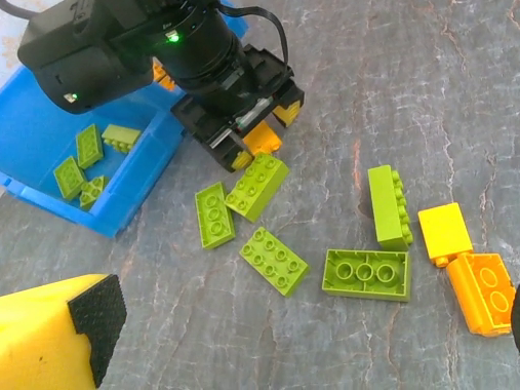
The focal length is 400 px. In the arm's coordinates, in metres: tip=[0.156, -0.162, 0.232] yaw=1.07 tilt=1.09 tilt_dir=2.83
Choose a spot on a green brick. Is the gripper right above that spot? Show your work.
Green brick: at (355, 274)
Going straight down, the gripper lands at: (436, 377)
Gap right in the picture ≈ -0.047 m
Gap up in the picture ≈ 0.069 m
Picture right, in the arm's axes = (cos(yaw), sin(yaw)) = (cos(1.07), sin(1.07)) = (0.480, 0.877)
Picture up, in the arm's axes = (-sin(yaw), cos(yaw)) = (-0.877, 0.480)
Move = gap right × picture right + gap up × picture up = -0.047 × (0.480, 0.877) + 0.069 × (-0.877, 0.480) = (-0.083, -0.008) m
Target = tip + move = (0.156, -0.162) + (-0.083, -0.008) = (0.073, -0.170) m
Distance to move = √((-0.083)² + (-0.008)²) = 0.083 m
Lined up (within 0.02 m)? 0.083 ≥ 0.02, so no
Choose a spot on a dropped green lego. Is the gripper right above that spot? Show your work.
Dropped green lego: at (394, 235)
Going straight down, the gripper lands at: (436, 377)
Gap right in the picture ≈ -0.012 m
Gap up in the picture ≈ 0.090 m
Picture right, in the arm's axes = (cos(yaw), sin(yaw)) = (cos(1.07), sin(1.07)) = (0.480, 0.877)
Picture up, in the arm's axes = (-sin(yaw), cos(yaw)) = (-0.877, 0.480)
Move = gap right × picture right + gap up × picture up = -0.012 × (0.480, 0.877) + 0.090 × (-0.877, 0.480) = (-0.085, 0.033) m
Target = tip + move = (0.156, -0.162) + (-0.085, 0.033) = (0.071, -0.129) m
Distance to move = √((-0.085)² + 0.033²) = 0.091 m
Lined up (within 0.02 m)? 0.091 ≥ 0.02, so no
